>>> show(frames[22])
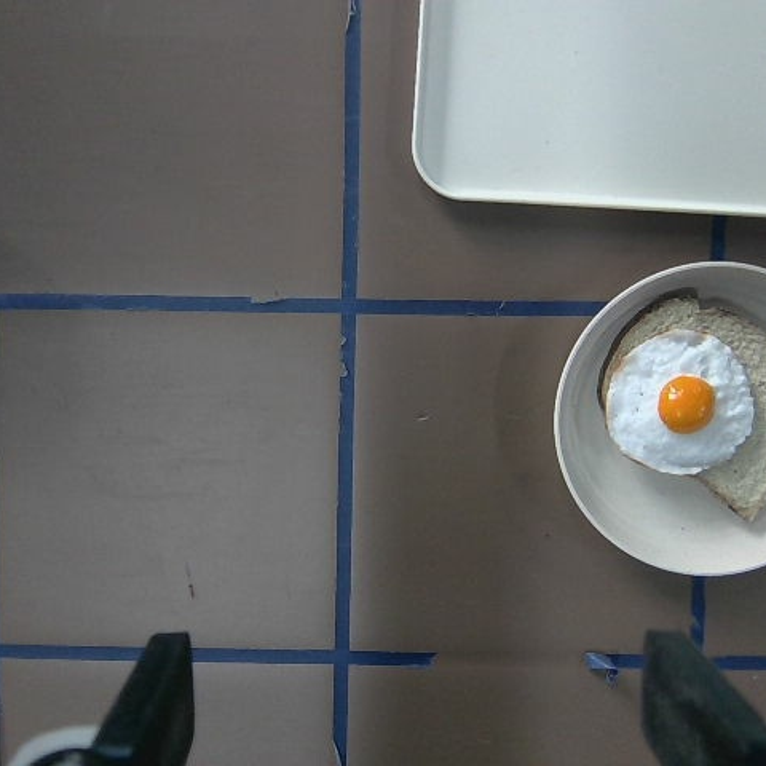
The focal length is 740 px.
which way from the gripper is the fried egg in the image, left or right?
right
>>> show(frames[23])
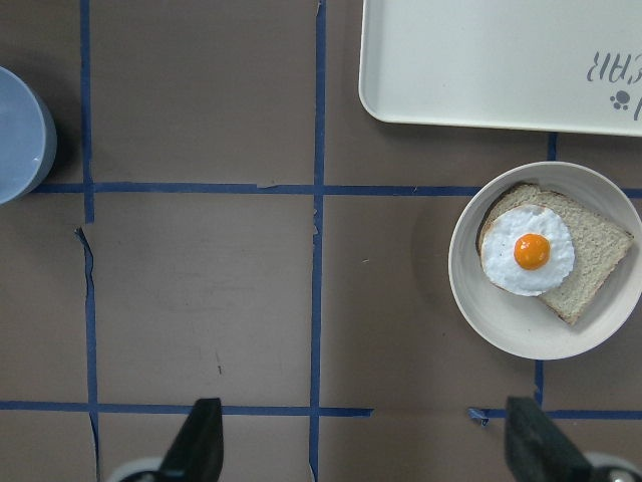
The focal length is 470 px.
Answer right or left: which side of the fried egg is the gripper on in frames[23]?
left
